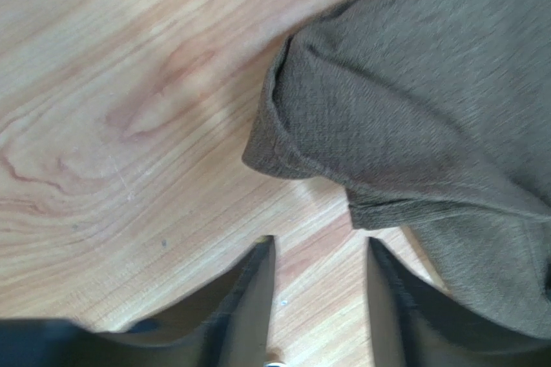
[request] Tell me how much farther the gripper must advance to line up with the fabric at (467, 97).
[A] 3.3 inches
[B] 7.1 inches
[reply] [A] 3.3 inches
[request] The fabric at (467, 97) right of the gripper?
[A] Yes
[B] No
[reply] [A] Yes
